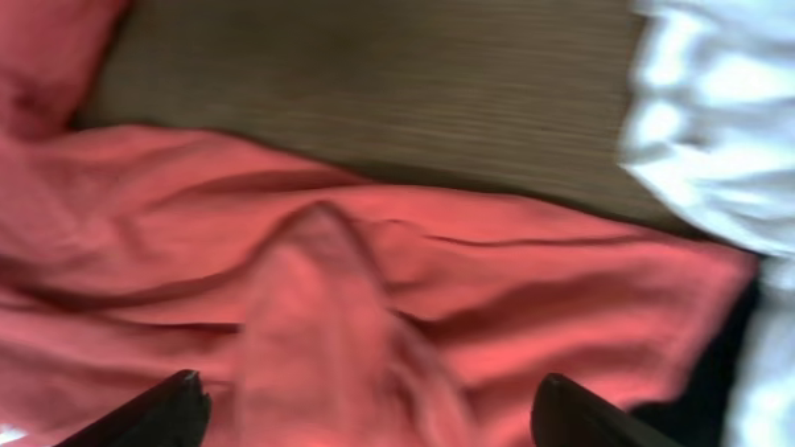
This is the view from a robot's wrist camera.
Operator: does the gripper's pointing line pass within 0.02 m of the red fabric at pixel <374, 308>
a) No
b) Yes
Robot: a) No
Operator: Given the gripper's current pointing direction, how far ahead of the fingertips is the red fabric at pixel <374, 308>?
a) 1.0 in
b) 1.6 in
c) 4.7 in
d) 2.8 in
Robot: c) 4.7 in
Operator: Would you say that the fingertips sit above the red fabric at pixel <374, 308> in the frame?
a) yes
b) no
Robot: b) no
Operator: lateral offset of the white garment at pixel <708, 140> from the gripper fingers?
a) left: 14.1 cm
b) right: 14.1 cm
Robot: b) right: 14.1 cm
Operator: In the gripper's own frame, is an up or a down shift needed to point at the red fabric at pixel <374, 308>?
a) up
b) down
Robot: b) down
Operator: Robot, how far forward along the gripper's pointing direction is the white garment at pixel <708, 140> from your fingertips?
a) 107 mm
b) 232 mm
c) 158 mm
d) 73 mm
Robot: a) 107 mm
